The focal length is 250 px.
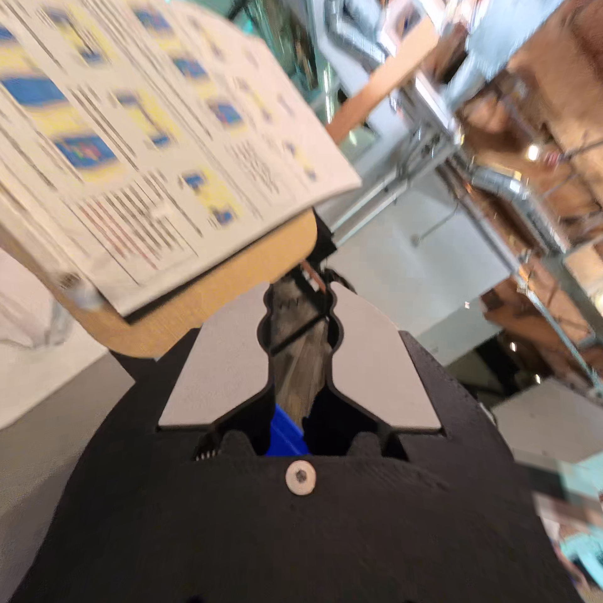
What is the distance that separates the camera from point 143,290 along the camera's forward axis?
0.625 feet

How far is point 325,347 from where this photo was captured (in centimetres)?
373.3

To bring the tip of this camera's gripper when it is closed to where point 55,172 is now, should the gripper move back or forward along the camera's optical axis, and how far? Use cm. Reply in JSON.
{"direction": "forward", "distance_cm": 4.3}

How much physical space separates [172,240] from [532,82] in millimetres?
3294

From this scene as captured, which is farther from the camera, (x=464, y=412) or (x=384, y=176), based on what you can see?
(x=384, y=176)

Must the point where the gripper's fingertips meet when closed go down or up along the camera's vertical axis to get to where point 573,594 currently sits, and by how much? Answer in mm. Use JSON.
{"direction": "down", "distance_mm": 55}

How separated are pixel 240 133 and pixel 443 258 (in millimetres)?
4674

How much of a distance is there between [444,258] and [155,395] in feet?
15.967

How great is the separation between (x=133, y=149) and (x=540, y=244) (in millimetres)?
3663

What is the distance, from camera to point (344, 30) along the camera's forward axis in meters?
2.810

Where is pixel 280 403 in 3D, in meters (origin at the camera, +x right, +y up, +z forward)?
(-0.155, -0.768, 1.907)

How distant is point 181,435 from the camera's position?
6.0cm

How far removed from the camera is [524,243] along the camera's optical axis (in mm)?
3525

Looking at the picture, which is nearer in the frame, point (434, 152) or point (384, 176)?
point (434, 152)

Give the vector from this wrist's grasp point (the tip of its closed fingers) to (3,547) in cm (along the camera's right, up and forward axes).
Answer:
(-21.7, -18.9, 4.1)

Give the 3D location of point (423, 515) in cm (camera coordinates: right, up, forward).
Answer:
(2.2, -3.8, 4.5)

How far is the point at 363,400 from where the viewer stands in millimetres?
68

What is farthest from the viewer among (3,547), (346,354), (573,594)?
(3,547)

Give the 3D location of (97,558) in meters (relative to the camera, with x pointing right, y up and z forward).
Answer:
(-0.032, -0.040, 0.040)

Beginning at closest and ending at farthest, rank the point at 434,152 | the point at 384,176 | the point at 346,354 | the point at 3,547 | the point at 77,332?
the point at 346,354 → the point at 3,547 → the point at 77,332 → the point at 434,152 → the point at 384,176

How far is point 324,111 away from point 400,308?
10.861ft

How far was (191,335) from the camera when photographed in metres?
0.090

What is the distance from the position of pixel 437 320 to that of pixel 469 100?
3114 millimetres

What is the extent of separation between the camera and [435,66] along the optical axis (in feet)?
8.622

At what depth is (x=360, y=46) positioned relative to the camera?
283.2 centimetres

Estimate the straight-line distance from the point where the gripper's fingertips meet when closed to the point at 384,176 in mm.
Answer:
4427

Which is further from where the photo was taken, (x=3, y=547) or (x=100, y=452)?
(x=3, y=547)
